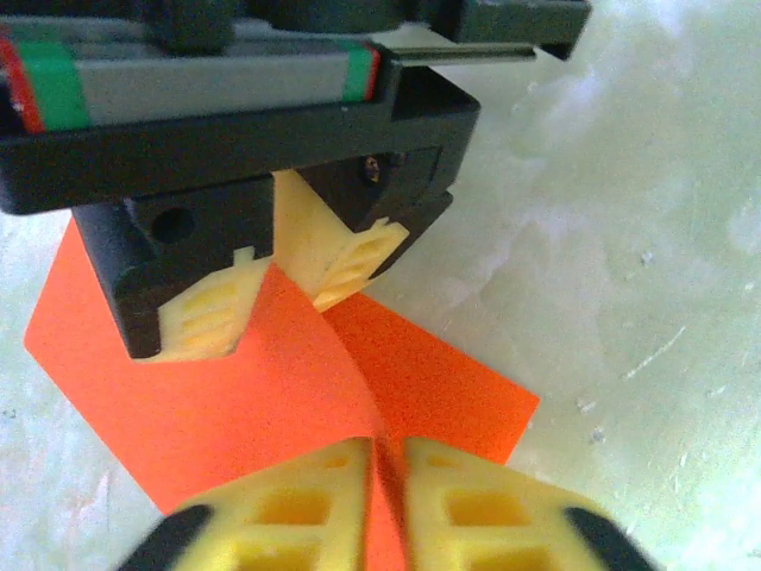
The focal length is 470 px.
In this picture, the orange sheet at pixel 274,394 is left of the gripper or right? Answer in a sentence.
To line up with the orange sheet at pixel 274,394, the gripper must shift left.
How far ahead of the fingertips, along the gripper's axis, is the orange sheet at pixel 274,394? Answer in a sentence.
In the pointing direction, the distance still to close between the jaws and the orange sheet at pixel 274,394 is 37 millimeters.
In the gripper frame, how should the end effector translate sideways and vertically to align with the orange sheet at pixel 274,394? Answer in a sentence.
In the gripper's own frame, pointing the fingers straight at the orange sheet at pixel 274,394 calls for a shift of 34 millimeters to the left and 25 millimeters down.
